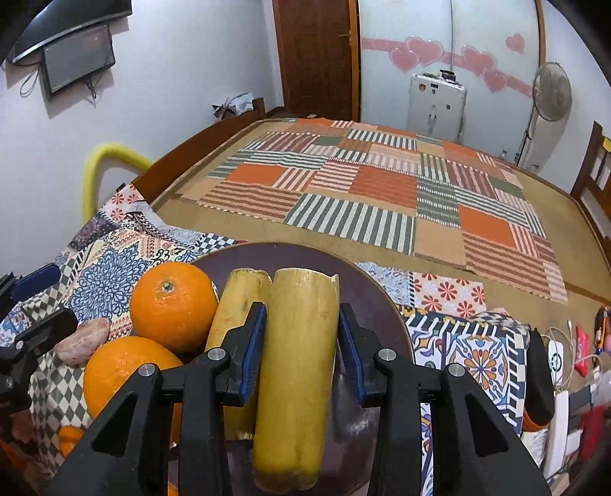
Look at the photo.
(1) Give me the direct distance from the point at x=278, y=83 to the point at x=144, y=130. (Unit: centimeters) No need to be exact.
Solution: 178 centimeters.
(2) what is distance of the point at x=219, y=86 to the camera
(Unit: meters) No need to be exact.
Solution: 1.47 meters.
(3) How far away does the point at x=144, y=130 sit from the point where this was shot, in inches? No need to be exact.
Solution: 41 inches.
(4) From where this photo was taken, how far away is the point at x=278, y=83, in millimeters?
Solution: 2161 millimeters.
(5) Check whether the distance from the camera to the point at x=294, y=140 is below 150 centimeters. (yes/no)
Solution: Yes.
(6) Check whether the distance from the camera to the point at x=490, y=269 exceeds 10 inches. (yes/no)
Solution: Yes.
